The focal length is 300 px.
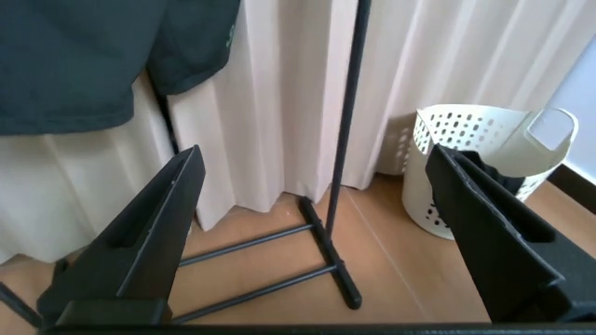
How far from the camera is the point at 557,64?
1.07 metres

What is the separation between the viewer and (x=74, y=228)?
0.86 metres

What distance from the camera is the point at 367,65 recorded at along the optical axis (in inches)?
33.27

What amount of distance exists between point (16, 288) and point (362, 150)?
112.6 centimetres

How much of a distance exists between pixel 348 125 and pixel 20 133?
53.6 centimetres

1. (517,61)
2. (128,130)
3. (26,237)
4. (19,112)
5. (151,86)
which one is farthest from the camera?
(517,61)

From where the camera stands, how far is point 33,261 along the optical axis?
0.93m

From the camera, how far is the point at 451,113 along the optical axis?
1.07m

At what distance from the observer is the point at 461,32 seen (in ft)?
2.82

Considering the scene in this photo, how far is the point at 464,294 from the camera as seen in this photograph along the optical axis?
2.871 feet

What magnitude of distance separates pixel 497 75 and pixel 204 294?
3.836ft

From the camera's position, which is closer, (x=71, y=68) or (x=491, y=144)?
(x=71, y=68)

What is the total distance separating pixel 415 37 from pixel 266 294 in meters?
0.84

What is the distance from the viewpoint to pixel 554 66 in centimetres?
107.4

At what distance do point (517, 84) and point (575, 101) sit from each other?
0.28 meters

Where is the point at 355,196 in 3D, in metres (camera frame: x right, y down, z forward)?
(0.234, 0.109, 1.162)

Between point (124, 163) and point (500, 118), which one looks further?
point (500, 118)

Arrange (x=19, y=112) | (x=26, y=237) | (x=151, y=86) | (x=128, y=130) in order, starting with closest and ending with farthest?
(x=19, y=112)
(x=151, y=86)
(x=128, y=130)
(x=26, y=237)

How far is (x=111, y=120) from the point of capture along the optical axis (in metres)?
0.36

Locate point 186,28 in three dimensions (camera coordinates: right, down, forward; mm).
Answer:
(-160, -210, 453)

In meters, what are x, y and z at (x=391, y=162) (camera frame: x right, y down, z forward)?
(0.377, -0.023, 1.174)

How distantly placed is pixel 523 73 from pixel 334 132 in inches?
27.53

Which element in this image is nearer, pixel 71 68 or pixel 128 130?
pixel 71 68
